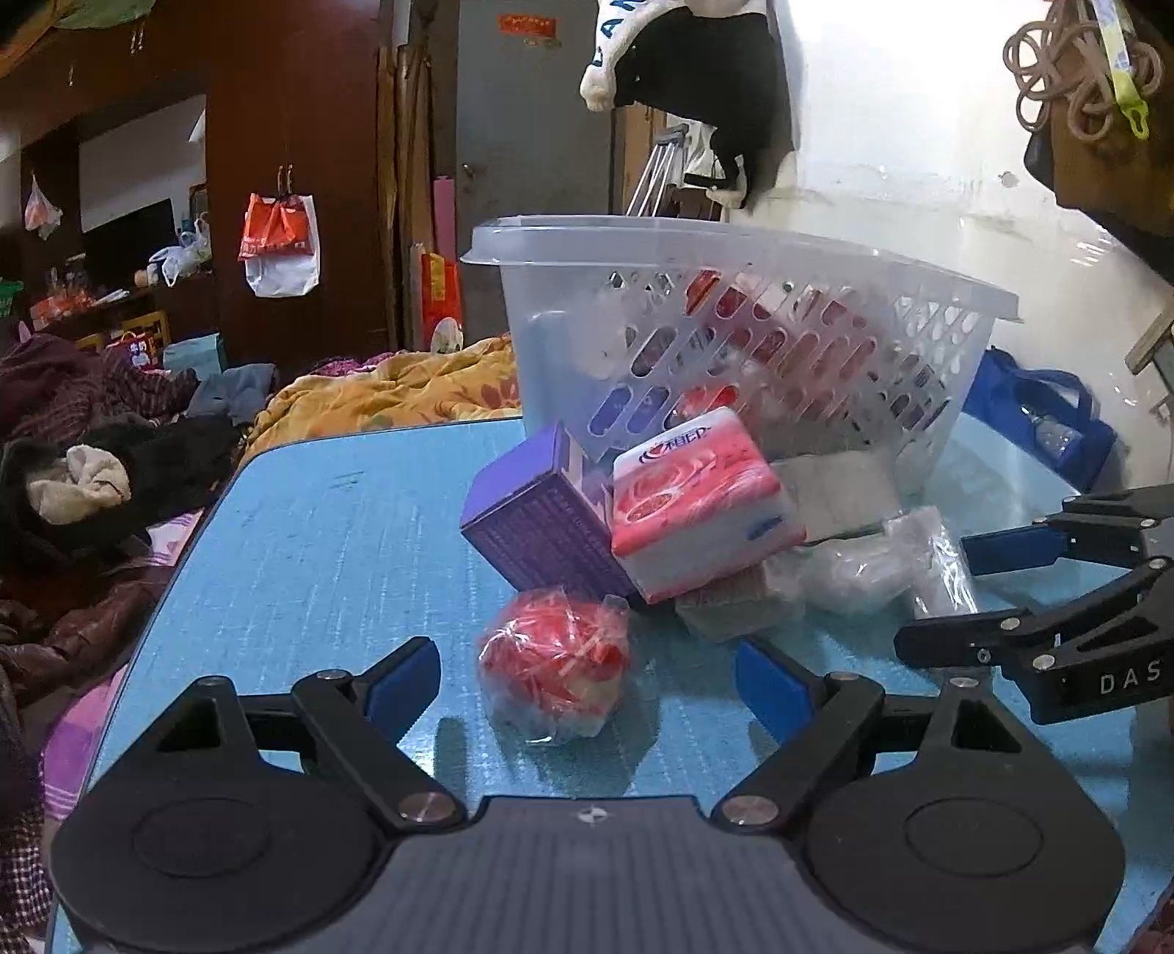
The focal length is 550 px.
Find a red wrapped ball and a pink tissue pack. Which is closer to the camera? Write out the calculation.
Red wrapped ball: pixel (555, 665), depth ≈ 13.1 cm
Pink tissue pack: pixel (698, 500), depth ≈ 15.8 cm
Comparison: 13.1 < 15.8
Closer to the camera: red wrapped ball
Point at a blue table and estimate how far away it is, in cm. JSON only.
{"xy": [331, 551], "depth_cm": 22.9}
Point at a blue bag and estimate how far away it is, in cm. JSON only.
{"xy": [1043, 419], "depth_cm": 53.7}
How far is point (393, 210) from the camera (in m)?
2.030
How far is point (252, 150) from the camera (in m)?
1.527
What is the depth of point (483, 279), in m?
2.408
